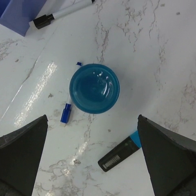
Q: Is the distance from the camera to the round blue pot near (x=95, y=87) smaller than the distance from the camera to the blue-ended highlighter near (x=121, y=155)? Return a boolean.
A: true
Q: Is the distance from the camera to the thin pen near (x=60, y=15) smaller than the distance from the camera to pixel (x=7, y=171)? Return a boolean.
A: false
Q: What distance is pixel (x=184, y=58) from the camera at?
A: 26.2 cm
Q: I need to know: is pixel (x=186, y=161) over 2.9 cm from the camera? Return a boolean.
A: true
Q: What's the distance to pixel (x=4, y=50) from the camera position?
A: 27.2 cm
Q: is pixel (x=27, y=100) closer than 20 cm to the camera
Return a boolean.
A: false
